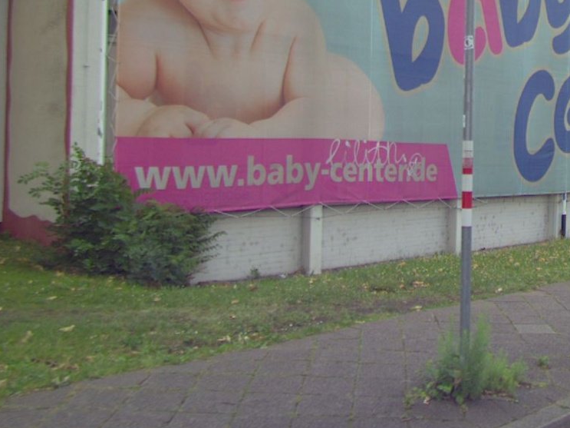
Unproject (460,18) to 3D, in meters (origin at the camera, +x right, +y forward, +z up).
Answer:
(3.44, 14.46, 3.69)

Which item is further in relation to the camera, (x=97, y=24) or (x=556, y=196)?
(x=556, y=196)

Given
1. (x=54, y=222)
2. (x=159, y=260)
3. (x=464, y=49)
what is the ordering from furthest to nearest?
(x=464, y=49) → (x=54, y=222) → (x=159, y=260)

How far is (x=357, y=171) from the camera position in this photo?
13.1 meters

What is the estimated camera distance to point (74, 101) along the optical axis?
9838mm

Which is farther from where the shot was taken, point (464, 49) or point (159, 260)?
point (464, 49)

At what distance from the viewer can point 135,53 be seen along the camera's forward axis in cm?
1053

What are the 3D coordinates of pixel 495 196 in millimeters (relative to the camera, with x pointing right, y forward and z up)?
(4553, 16048, 351)

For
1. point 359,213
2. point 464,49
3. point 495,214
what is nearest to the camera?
point 359,213

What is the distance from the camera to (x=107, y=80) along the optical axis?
10648 millimetres

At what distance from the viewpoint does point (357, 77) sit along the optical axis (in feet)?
42.6

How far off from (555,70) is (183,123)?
9518 millimetres

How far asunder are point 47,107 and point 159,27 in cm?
176

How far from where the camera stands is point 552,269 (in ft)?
28.5

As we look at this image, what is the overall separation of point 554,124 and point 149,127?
9.94 meters

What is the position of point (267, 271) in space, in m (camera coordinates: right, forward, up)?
(-0.24, 12.53, -0.87)

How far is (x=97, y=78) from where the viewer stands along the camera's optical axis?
9.96 meters

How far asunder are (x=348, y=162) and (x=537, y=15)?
248 inches

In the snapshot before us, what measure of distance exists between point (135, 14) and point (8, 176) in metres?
2.91

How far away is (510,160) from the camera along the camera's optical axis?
15761 millimetres

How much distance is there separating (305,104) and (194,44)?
2.16 metres

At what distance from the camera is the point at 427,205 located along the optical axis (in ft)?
48.4

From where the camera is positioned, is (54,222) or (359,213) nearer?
(54,222)
